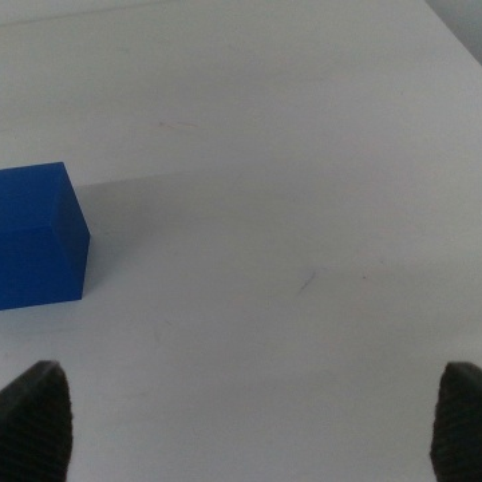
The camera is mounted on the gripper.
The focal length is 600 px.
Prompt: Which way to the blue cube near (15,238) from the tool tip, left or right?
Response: left

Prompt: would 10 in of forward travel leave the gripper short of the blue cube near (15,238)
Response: no

